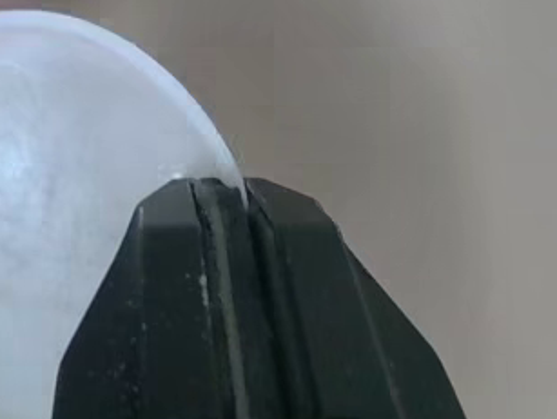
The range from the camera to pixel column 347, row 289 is 0.070 meters.
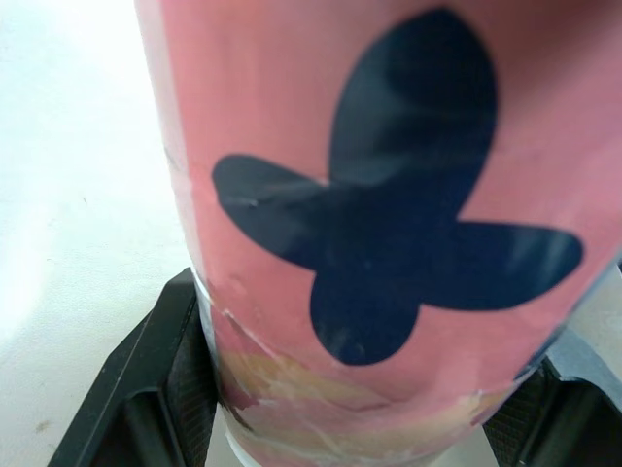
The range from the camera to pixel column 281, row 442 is 0.066 meters.
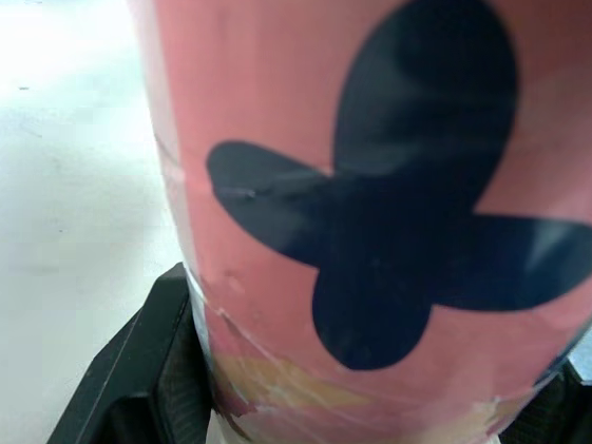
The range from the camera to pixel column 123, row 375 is 0.060 meters.
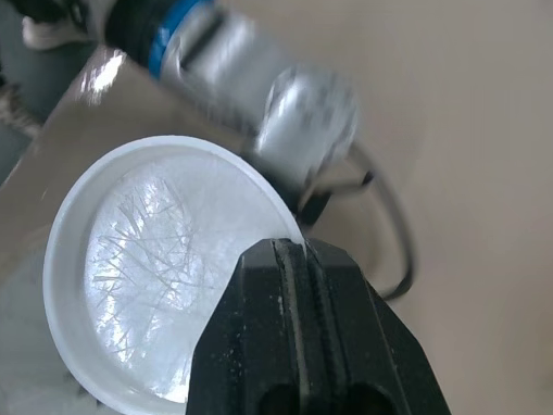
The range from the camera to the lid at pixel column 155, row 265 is 0.117 meters.
